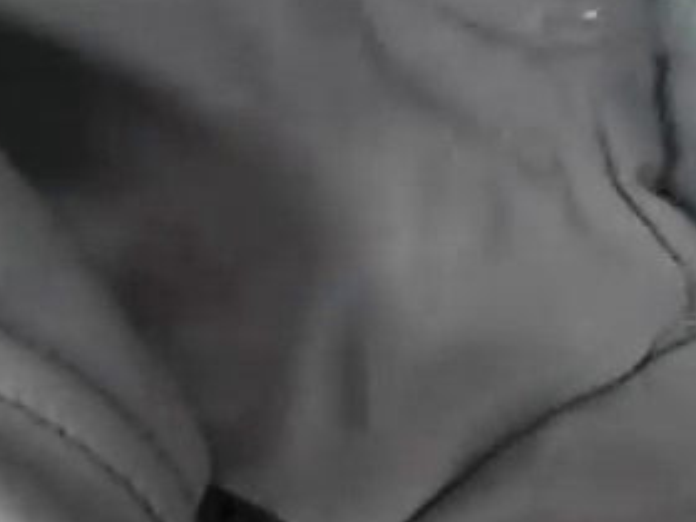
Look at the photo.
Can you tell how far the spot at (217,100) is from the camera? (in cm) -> Approx. 16.3cm.
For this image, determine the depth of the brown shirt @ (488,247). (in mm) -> Approx. 171mm.
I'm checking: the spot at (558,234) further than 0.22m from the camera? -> Nope.
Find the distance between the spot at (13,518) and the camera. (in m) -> Approx. 0.102m.
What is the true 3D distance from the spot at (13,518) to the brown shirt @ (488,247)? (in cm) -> Approx. 9.0cm.
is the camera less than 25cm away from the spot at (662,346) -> Yep.
